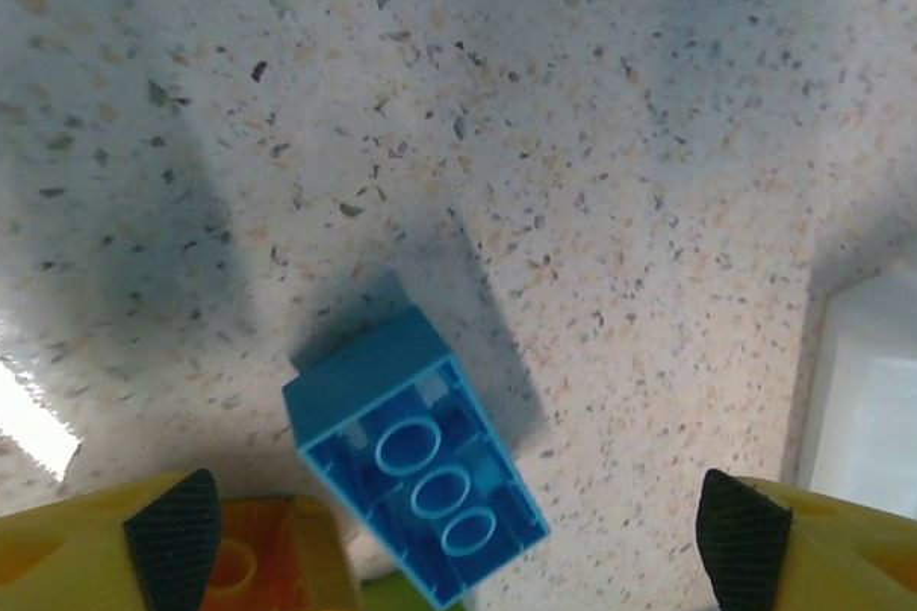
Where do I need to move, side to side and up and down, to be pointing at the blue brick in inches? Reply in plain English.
Needs 0.5 inches to the left and 0.0 inches up to point at the blue brick.
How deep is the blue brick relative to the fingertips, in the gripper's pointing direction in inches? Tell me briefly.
0.6 inches.
